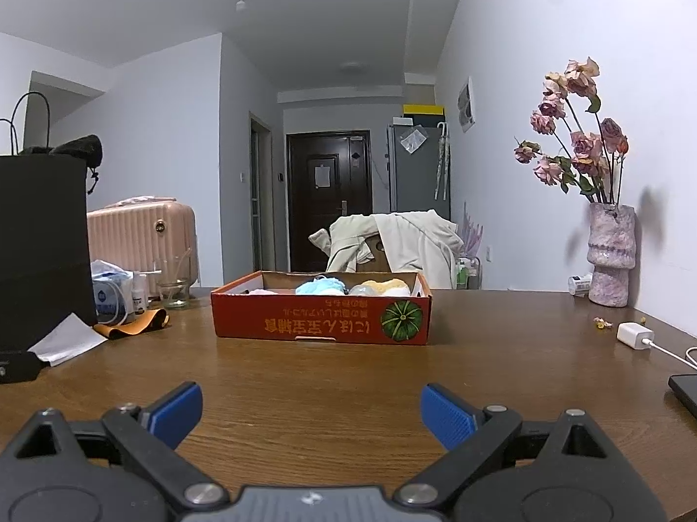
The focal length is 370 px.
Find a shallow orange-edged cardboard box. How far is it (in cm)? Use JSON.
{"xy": [242, 315], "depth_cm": 54.1}
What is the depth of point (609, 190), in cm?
62.2
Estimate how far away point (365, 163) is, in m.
4.756
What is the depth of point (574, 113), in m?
0.624
